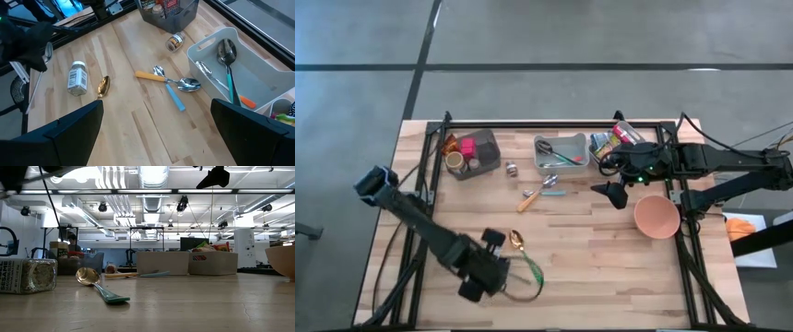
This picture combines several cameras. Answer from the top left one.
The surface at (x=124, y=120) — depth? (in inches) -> roughly 15.7 in
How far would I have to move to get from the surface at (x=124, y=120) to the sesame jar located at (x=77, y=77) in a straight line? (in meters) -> roughly 0.203 m
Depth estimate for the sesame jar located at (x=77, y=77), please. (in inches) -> roughly 18.1 in
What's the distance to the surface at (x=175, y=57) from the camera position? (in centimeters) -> roughly 46.0 cm
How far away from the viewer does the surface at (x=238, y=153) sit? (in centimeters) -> roughly 8.1 cm
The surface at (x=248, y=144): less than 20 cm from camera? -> yes
